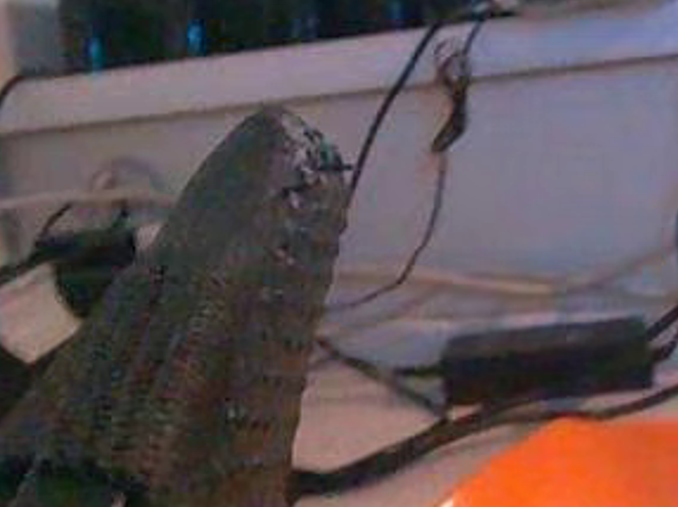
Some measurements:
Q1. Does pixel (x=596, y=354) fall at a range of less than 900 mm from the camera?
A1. Yes

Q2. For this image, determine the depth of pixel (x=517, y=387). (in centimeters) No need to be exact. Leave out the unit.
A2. 58

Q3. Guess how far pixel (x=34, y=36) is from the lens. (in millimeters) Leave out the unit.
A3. 810

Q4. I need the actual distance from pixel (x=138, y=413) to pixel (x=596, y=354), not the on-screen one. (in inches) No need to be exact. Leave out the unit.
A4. 21

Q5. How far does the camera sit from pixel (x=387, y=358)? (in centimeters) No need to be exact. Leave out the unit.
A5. 65

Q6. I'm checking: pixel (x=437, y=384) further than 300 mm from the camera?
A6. Yes

